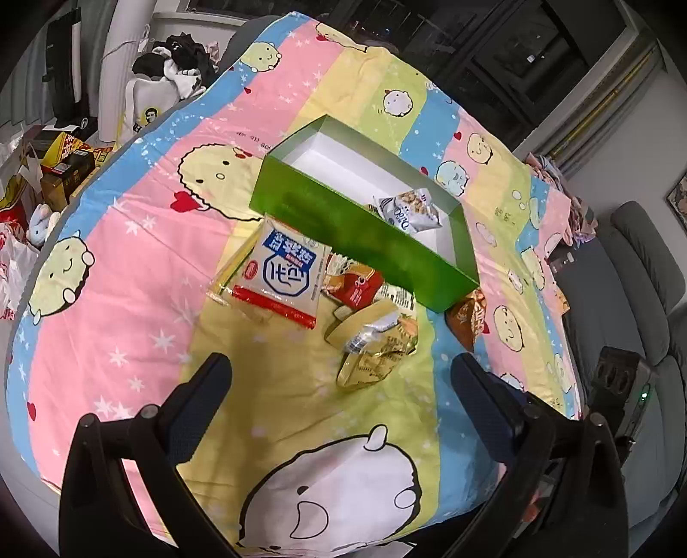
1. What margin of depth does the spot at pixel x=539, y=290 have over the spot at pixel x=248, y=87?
~12.3 in
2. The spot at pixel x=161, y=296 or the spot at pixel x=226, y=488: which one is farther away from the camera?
the spot at pixel x=161, y=296
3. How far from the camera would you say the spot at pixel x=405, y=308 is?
~10.4 in
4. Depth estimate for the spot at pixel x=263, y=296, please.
~7.8 in
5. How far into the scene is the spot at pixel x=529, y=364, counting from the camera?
~15.0 in
